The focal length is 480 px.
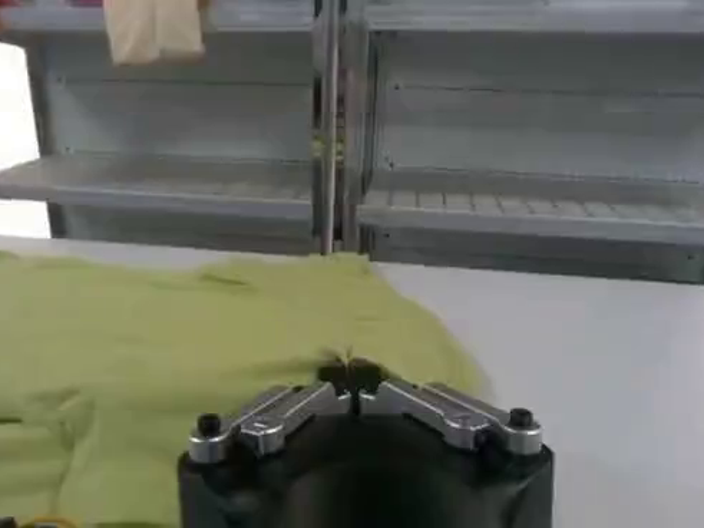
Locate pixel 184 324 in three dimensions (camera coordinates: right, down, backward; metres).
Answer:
(-0.139, 0.050, -0.388)

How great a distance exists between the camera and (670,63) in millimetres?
1146

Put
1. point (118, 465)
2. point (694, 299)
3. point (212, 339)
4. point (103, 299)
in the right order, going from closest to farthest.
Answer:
point (118, 465), point (212, 339), point (103, 299), point (694, 299)

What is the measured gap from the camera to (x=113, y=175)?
3.878 ft

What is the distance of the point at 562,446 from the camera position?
11.06 inches

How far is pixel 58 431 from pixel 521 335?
34.1 cm

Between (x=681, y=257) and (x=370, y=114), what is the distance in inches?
35.72

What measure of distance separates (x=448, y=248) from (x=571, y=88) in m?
0.504

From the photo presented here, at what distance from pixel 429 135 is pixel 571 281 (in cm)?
85.9

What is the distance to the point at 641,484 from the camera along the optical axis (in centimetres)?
25.8

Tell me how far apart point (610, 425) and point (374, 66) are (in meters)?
1.110

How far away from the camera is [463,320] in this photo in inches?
16.36

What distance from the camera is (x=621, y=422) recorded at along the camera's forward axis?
0.996 ft

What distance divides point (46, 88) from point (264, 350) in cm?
142.4

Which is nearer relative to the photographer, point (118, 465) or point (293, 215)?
point (118, 465)

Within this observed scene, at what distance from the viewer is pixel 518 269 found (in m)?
1.350

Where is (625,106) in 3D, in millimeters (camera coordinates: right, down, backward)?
(674, -386, -1190)

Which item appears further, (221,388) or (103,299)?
(103,299)

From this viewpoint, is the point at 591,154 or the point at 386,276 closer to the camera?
the point at 386,276

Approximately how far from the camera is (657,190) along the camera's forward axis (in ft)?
3.917

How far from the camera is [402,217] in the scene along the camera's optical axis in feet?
3.186

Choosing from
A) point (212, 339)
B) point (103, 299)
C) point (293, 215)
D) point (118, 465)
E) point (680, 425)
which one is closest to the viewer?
point (118, 465)

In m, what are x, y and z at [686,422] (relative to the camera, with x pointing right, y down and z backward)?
(0.213, 0.101, -0.305)
